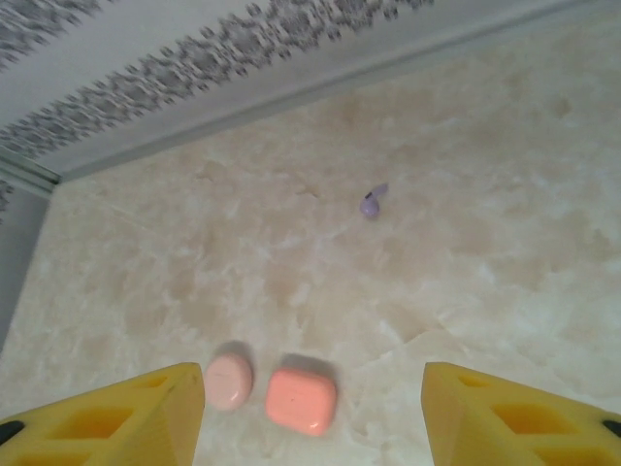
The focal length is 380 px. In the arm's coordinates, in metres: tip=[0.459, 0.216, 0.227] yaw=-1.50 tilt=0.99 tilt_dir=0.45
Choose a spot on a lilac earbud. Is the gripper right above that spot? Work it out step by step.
Lilac earbud: at (370, 206)
Spot straight below the gripper: (461, 402)
Gap right in the picture ≈ -0.048 m
Gap up in the picture ≈ 0.160 m
Picture right, in the arm's axes = (cos(yaw), sin(yaw)) = (cos(-1.50), sin(-1.50)) = (0.071, -0.997)
Picture up, in the arm's axes = (-sin(yaw), cos(yaw)) = (0.997, 0.071)
Move = gap right × picture right + gap up × picture up = -0.048 × (0.071, -0.997) + 0.160 × (0.997, 0.071) = (0.156, 0.059) m
Target = tip + move = (0.459, 0.216) + (0.156, 0.059) = (0.615, 0.275) m
Length of the move = √(0.156² + 0.059²) = 0.167 m
Lined up (within 0.02 m)? 0.167 ≥ 0.02, so no
